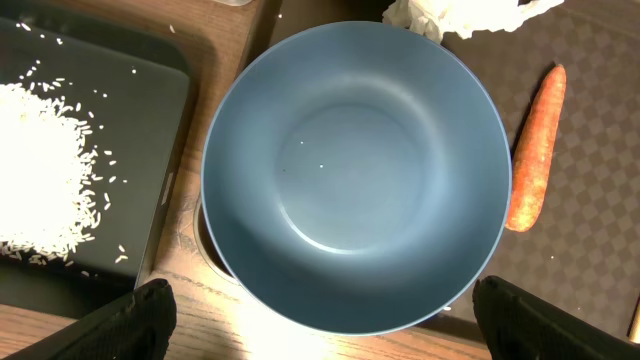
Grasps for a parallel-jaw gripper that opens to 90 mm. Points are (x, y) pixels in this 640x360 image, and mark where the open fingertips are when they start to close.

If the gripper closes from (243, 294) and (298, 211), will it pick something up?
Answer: Yes

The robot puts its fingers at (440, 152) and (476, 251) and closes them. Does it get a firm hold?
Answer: No

